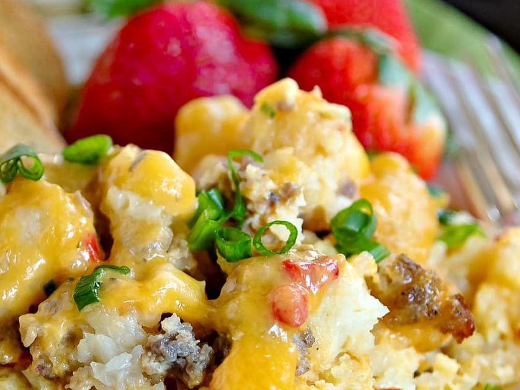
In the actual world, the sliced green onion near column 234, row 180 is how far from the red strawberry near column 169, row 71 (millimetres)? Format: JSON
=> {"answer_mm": 61}
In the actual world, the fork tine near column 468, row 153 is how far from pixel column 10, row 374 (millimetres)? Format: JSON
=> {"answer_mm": 119}
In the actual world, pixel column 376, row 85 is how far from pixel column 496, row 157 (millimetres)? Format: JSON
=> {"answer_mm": 29}
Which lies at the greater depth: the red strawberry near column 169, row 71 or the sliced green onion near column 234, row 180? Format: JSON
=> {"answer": "red strawberry"}
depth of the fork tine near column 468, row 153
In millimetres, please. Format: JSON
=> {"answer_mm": 295}
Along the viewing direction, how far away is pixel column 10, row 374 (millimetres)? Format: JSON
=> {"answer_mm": 219}
